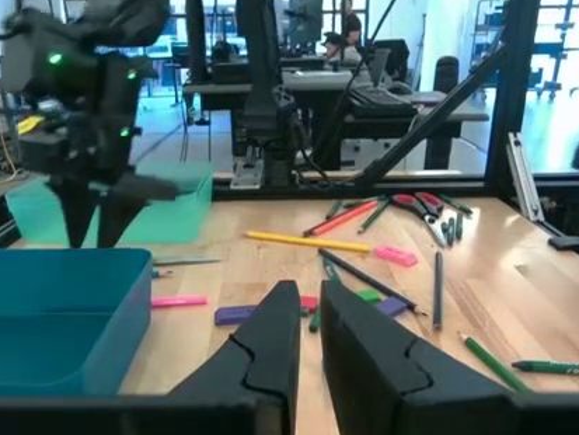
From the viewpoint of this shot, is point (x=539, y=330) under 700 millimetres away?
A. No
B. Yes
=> B.
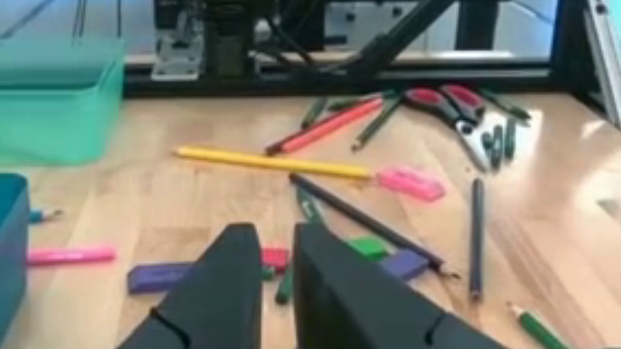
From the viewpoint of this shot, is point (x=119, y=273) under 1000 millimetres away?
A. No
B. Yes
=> B.
